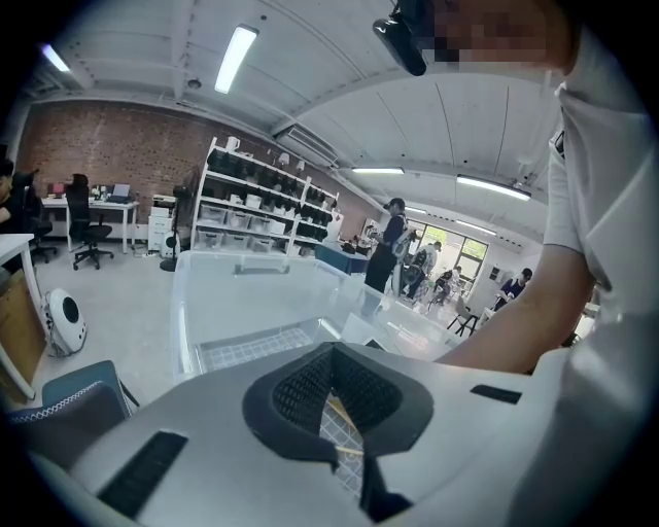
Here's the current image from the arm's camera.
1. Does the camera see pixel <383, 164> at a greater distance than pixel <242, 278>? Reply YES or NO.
YES
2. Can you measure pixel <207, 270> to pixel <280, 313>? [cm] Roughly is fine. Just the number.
27
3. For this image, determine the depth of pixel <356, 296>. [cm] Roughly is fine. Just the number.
46
